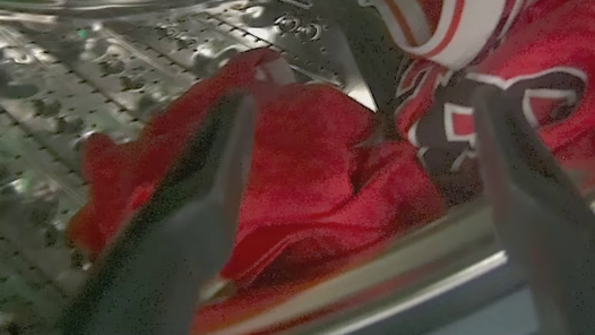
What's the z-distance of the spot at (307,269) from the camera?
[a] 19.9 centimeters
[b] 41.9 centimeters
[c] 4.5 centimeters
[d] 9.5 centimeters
a
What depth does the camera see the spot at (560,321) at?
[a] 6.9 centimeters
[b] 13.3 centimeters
a
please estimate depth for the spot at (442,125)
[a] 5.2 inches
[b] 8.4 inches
b
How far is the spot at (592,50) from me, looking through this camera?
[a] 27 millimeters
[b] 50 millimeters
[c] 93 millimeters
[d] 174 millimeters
d
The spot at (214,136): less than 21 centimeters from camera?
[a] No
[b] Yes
b
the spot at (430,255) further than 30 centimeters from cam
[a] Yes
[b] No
b
